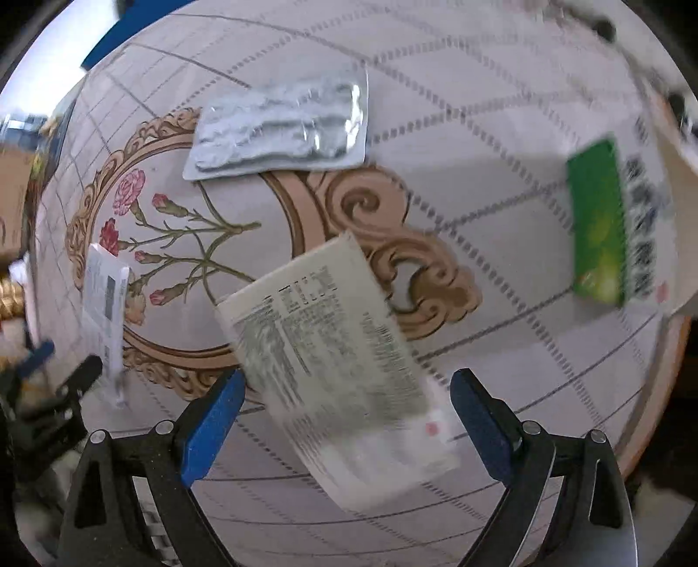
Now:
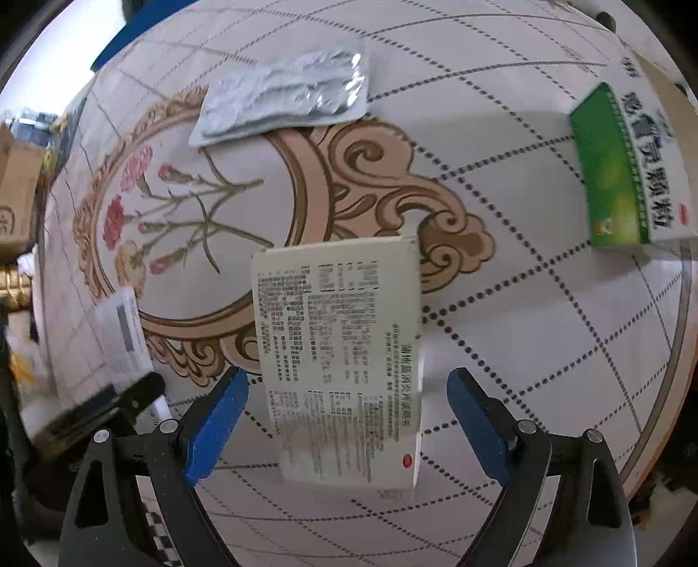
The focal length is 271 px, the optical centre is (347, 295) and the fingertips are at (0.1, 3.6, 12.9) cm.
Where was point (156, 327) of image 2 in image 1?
[159, 354]
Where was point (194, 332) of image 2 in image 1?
[198, 363]
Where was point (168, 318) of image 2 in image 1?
[171, 347]
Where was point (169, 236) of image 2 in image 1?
[168, 269]
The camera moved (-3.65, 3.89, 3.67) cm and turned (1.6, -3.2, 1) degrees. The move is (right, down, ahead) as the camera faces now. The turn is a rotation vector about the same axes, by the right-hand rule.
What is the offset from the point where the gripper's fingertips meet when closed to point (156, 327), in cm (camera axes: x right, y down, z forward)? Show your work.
Match in image 1: (159, 354)
Lens distortion: too large to triangulate
Depth by eye: about 15.6 cm
Right of the camera: about -13.5 cm
Down from the camera: about 2.3 cm
From the fingertips = (right, down, depth) - fingertips = (-13.5, 2.3, 15.6) - (0.1, 3.6, 12.9) = (-13.6, -1.3, 2.7) cm
Between the fingers? no
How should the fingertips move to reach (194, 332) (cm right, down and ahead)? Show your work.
Match in image 1: (198, 363)
Lens distortion: too large to triangulate
Depth by eye: about 14.9 cm
Right of the camera: about -9.6 cm
Down from the camera: about 2.3 cm
From the fingertips = (right, down, depth) - fingertips = (-9.6, 2.3, 14.9) - (0.1, 3.6, 12.9) = (-9.7, -1.3, 2.0) cm
Between the fingers? no
